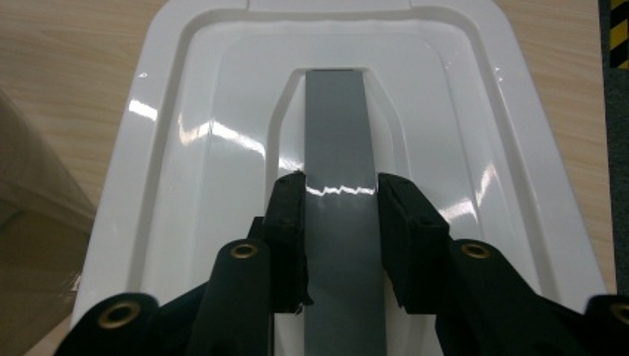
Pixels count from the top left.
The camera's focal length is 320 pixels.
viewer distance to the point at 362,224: 94 millimeters.
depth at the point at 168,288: 93 millimeters.
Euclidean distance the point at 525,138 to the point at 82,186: 241 millimeters.
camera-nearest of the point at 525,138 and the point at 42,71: The point at 525,138.
